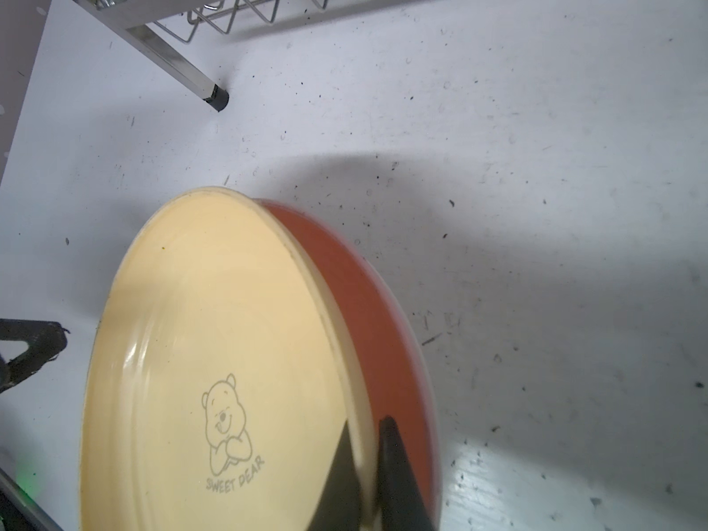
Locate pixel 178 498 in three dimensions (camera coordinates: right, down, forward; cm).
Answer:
(-8.9, 11.2, 16.0)

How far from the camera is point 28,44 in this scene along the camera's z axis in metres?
0.49

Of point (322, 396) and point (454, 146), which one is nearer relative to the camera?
point (322, 396)

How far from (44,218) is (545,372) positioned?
1.663ft

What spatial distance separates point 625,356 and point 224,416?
180 mm

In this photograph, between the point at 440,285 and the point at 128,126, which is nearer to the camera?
the point at 440,285

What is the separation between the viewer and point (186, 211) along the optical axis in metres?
0.15

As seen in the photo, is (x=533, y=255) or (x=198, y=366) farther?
(x=198, y=366)

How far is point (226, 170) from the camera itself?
0.24m

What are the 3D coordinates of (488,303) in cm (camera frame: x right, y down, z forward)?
(6.6, 1.7, 14.2)

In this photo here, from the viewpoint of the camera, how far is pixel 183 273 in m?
0.17

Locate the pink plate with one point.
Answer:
(379, 294)

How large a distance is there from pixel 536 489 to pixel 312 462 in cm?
9.6

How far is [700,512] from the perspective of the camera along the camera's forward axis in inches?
4.00

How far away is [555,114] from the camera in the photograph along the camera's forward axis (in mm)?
139

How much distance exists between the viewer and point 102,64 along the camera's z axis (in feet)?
1.17

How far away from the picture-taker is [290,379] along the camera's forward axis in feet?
0.42

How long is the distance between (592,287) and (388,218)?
0.10 m
